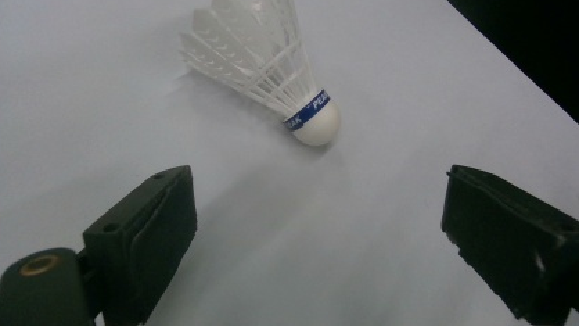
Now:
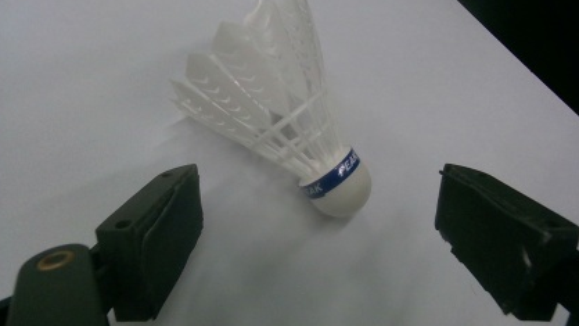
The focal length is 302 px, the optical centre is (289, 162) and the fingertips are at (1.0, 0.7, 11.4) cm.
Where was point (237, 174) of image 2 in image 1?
[233, 116]
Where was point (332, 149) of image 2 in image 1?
[307, 89]
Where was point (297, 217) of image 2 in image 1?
[282, 149]
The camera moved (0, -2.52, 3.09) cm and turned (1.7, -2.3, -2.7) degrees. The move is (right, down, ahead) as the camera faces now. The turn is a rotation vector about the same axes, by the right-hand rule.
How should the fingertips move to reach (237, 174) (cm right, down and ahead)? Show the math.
Same point in image 1: (233, 116)
Lens distortion: small
Without the rotation = (233, 116) rotated by (-1.7, 2.3, 2.7) degrees = (248, 123)
Shift in y = 123 - 174 = -51 px
Pixels from centre = 123 - 162 = -39 px
Depth = (focal length · move down - pixels from centre · move ahead) / shift = (302 · (-2.52) - (-39) · 3.09) / (-51) = (-761.04 - (-120.51)) / (-51) = -640.53 / (-51) = 12.6 cm
Right of the camera = (x - centre x) · depth / focal length = (237 - 289) · 12.6 / 302 = -2.2 cm
Down from the camera = (y - centre y) · depth / focal length = (174 - 162) · 12.6 / 302 = 0.5 cm
Offset = (right, down, depth) - fingertips = (-2.2, 0.5, 12.6) - (1.0, 0.7, 11.4) = (-3.2, -0.2, 1.2) cm
If I closed now, would that point be between the fingertips? maybe
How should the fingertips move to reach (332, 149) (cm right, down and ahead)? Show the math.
Same point in image 1: (307, 89)
Lens distortion: small
Without the rotation = (307, 89) rotated by (-1.7, 2.3, 2.7) degrees = (322, 99)
Shift in y = 99 - 149 = -50 px
Pixels from centre = 99 - 162 = -63 px
Depth = (focal length · move down - pixels from centre · move ahead) / shift = (302 · (-2.52) - (-63) · 3.09) / (-50) = (-761.04 - (-194.67)) / (-50) = -566.37 / (-50) = 11.3 cm
Right of the camera = (x - centre x) · depth / focal length = (332 - 289) · 11.3 / 302 = 1.6 cm
Down from the camera = (y - centre y) · depth / focal length = (149 - 162) · 11.3 / 302 = -0.5 cm
Offset = (right, down, depth) - fingertips = (1.6, -0.5, 11.3) - (1.0, 0.7, 11.4) = (0.6, -1.2, -0.1) cm
If I closed now, would that point be between the fingertips? maybe
